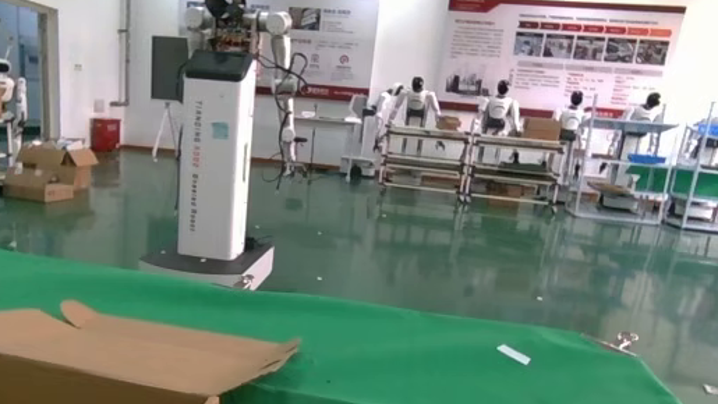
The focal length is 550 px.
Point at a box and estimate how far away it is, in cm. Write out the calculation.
Pixel: (537, 127)
Edge pixels: (525, 128), (560, 130)
Apparent size = sqrt((560 - 525)**2 + (130 - 128)**2) = 35 px
Actual size ~ 34.6 cm
Depth = focal length * actual size / apparent size = 550 * 34.6 / 35 = 543.7 cm
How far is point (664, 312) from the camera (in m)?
3.21
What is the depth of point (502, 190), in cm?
595.7
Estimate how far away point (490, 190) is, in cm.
597.6
